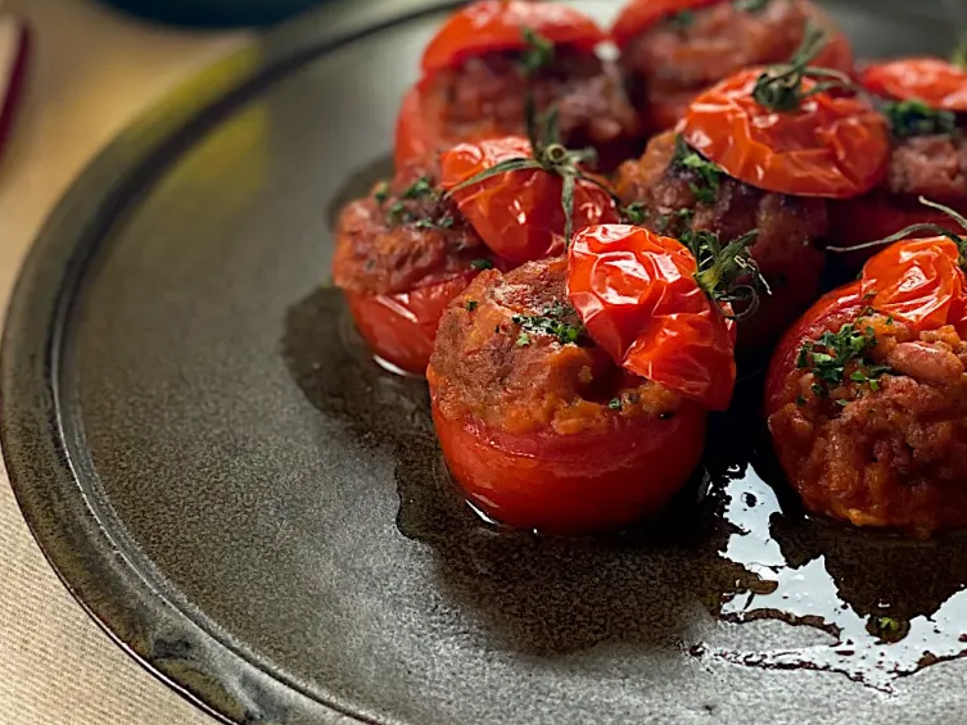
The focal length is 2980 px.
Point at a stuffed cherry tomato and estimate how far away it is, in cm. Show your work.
Location: (579, 383)
Endpoints: (468, 494), (695, 268)
Size in pixels = sqrt((695 - 468)^2 + (494 - 268)^2) = 320 px
Real size: about 5.1 cm
Distance = focal length * real size / size in pixels = 2980 * 5.1 / 320 = 47.5 cm
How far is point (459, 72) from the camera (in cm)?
54.4
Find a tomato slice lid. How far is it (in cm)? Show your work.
Location: (790, 139)
Endpoints: (683, 118), (889, 157)
Size in pixels = sqrt((889 - 683)^2 + (157 - 118)^2) = 210 px
Real size: about 3.6 cm
Distance = focal length * real size / size in pixels = 2980 * 3.6 / 210 = 51.1 cm
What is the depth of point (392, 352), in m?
0.512
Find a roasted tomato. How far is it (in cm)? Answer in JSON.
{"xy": [926, 380], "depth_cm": 46.5}
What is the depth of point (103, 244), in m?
0.548
